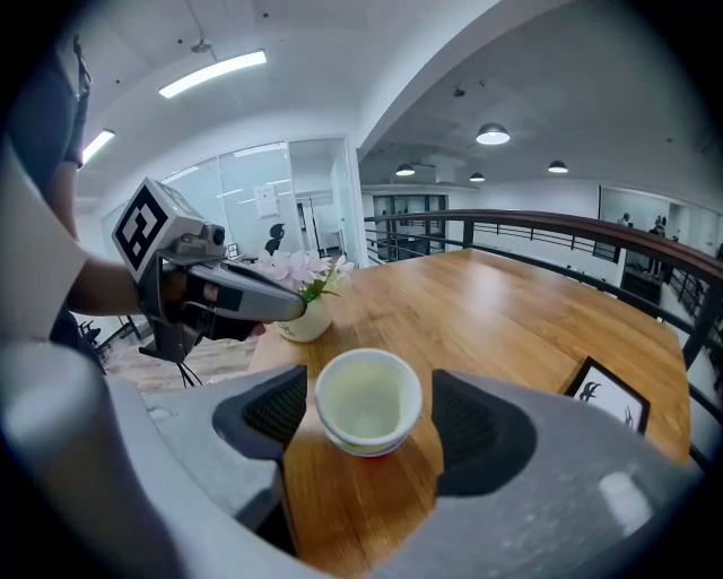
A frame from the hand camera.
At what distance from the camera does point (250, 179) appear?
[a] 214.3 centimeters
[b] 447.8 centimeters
[a] 214.3 centimeters
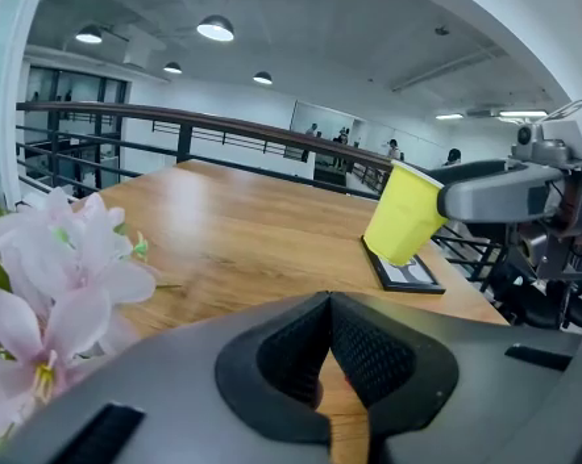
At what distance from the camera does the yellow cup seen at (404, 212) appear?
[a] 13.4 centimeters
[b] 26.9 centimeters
[a] 13.4 centimeters
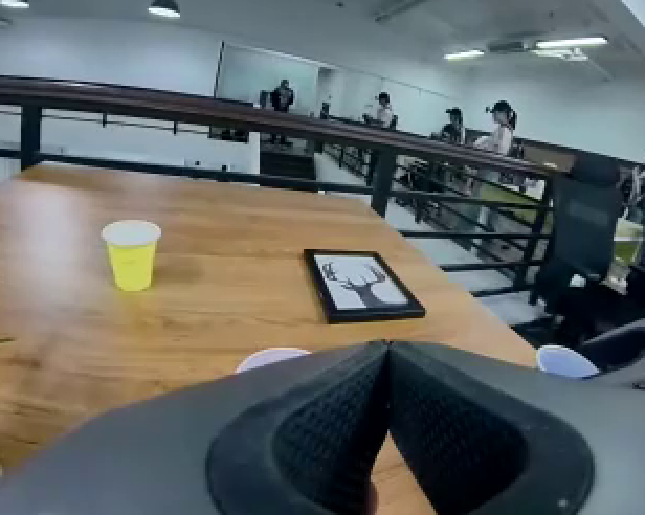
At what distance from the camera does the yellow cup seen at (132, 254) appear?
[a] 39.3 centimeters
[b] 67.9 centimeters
[a] 39.3 centimeters
